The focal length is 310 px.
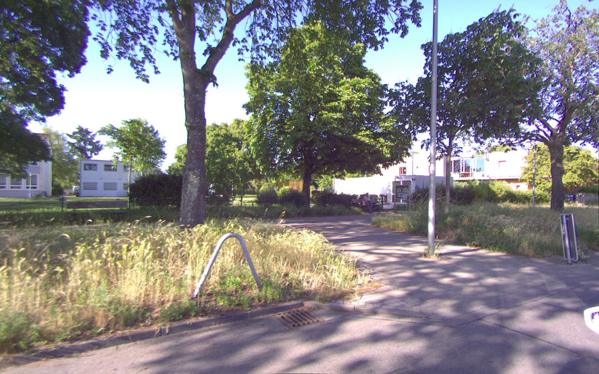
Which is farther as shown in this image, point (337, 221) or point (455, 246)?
point (337, 221)

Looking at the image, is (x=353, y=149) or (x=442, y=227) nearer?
(x=442, y=227)

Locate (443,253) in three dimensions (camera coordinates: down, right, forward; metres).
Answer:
(1.44, 3.32, 7.20)

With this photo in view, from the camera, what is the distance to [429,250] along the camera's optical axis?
6.98m

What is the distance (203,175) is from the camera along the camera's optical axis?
6.55 m

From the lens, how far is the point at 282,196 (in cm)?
1791

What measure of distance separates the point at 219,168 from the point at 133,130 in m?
6.90

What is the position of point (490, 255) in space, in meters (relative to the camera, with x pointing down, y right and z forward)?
(1.48, 4.38, 7.13)

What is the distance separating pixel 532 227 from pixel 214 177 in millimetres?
13527

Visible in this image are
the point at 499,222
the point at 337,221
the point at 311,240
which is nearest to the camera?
the point at 311,240

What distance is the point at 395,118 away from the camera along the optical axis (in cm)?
999

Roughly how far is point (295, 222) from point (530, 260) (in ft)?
25.0

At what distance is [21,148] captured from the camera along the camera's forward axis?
35.2ft

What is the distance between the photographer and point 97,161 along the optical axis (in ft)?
180

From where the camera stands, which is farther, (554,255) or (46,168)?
(46,168)

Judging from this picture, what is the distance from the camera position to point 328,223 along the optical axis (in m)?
12.0

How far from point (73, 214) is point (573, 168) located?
42636 mm

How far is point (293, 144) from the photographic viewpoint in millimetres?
17268

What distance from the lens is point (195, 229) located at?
18.2 feet

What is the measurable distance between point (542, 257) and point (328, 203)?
41.3 ft

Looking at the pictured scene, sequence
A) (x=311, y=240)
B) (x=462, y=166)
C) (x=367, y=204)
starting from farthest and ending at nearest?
(x=462, y=166)
(x=367, y=204)
(x=311, y=240)

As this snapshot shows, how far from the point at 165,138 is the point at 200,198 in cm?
5389

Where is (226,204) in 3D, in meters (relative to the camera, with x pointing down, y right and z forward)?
(0.76, -3.76, 15.32)
